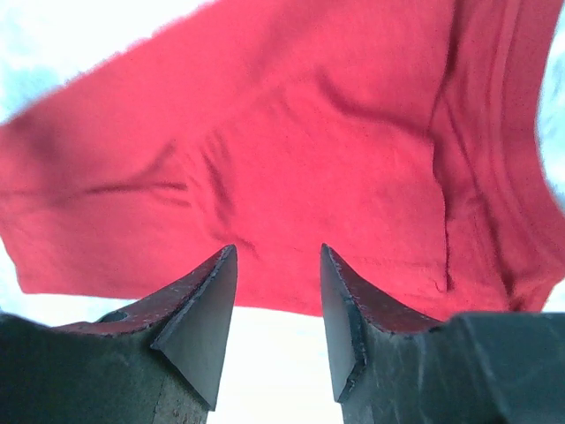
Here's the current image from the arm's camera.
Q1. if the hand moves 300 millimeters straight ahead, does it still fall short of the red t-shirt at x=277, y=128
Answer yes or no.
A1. No

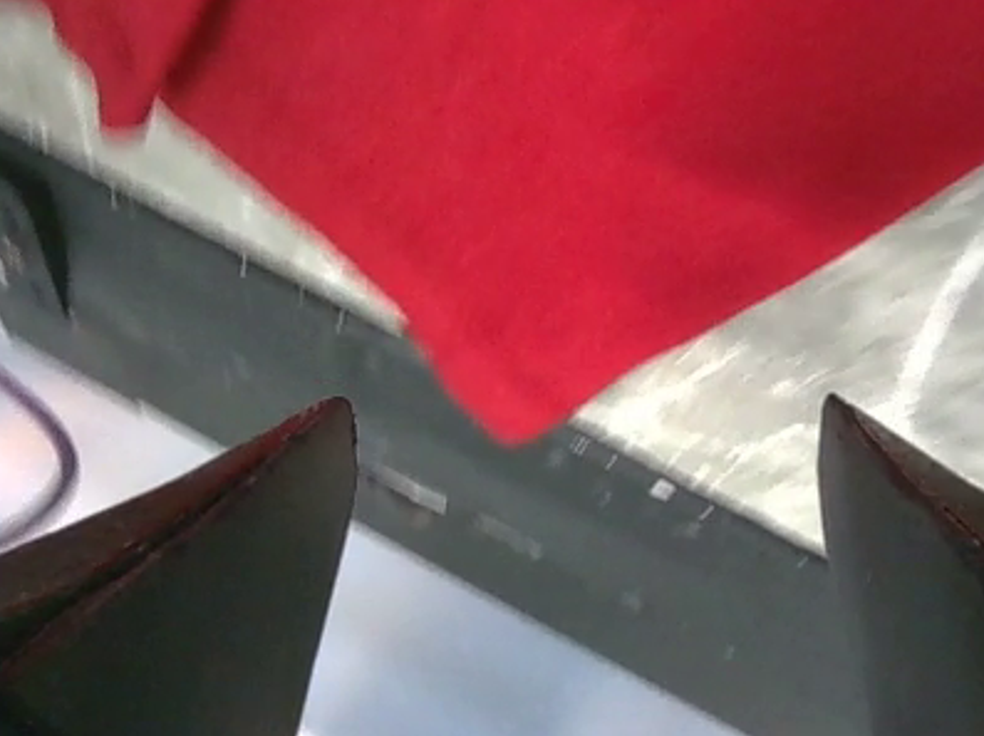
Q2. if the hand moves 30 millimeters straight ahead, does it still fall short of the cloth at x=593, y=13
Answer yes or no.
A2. Yes

